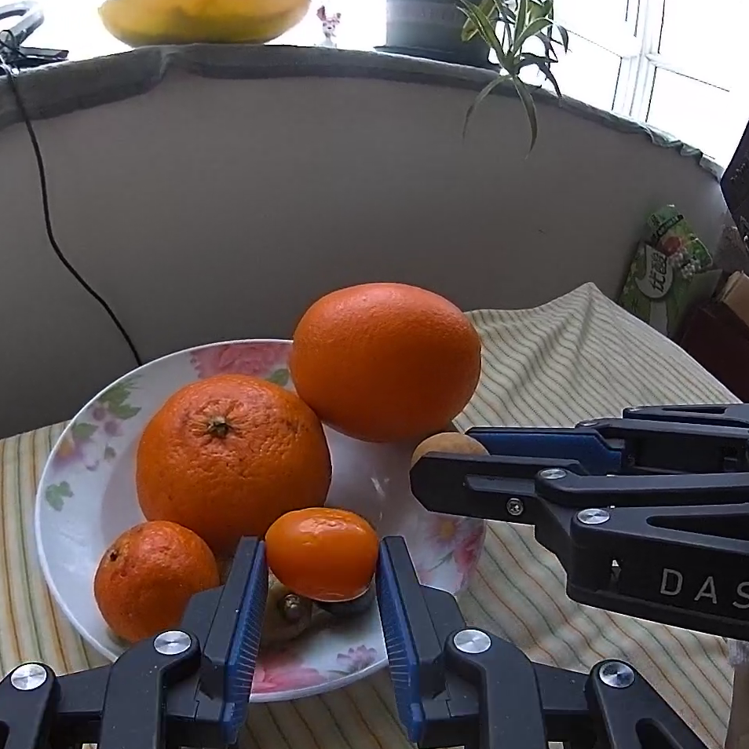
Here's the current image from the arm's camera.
Prompt: Which is longer, physically speaking: the big orange seen at (384, 360) or the mandarin seen at (323, 554)?
Response: The big orange.

Prompt: Would carrying the mandarin seen at (323, 554) to the big orange seen at (384, 360) move it farther from the camera or closer to the camera?
Response: Farther.

Prompt: On the screen, to get to the big orange seen at (384, 360), which vertical direction does the mandarin seen at (323, 554) need to take?
Response: Up.

